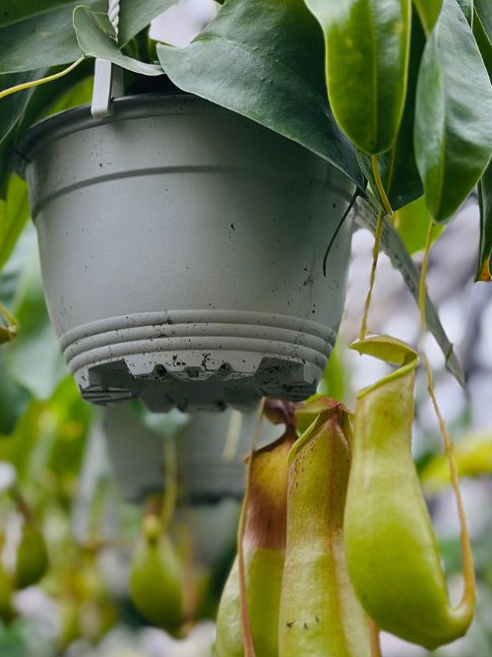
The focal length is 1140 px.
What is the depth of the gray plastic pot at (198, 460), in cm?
122.6
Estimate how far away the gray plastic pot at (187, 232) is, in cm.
59.5
